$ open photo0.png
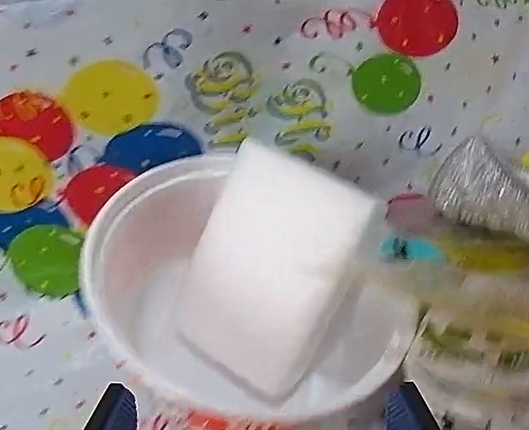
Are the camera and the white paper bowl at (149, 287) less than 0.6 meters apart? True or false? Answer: true
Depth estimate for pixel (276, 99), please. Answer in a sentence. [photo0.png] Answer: The estimated depth of pixel (276, 99) from the camera is 0.253 meters.
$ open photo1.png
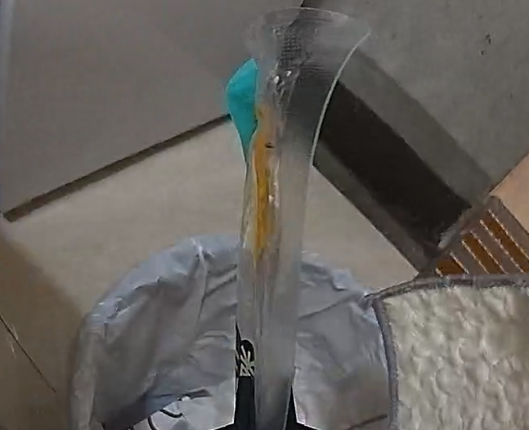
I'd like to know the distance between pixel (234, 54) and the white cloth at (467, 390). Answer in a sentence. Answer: Going straight from pixel (234, 54) to the white cloth at (467, 390) covers 0.649 meters.
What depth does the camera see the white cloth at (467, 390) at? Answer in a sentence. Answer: From the lens, the white cloth at (467, 390) is about 0.182 meters away.
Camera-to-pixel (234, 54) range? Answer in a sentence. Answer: The distance between the camera and pixel (234, 54) comes out to 0.736 meters.
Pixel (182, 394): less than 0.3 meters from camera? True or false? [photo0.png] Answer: true
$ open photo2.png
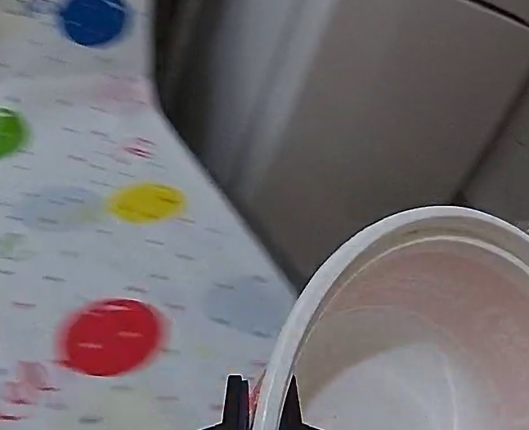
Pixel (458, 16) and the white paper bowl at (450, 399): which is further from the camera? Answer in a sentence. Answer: Of pixel (458, 16) and the white paper bowl at (450, 399), the more remote from the camera is pixel (458, 16).
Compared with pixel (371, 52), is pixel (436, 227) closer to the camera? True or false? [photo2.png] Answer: true
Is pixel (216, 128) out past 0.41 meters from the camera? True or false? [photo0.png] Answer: false
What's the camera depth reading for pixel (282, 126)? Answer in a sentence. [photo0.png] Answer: Seen from the camera, pixel (282, 126) lies at a depth of 0.261 meters.
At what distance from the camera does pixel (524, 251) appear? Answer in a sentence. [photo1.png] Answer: In camera coordinates, pixel (524, 251) has a depth of 1.030 meters.
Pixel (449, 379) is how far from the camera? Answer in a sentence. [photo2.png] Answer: The estimated depth of pixel (449, 379) from the camera is 0.164 meters.
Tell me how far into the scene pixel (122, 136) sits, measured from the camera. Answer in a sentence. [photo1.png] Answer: In camera coordinates, pixel (122, 136) has a depth of 0.681 meters.
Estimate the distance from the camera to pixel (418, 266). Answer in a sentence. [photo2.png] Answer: Along the camera's viewing axis, pixel (418, 266) is 0.149 meters out.
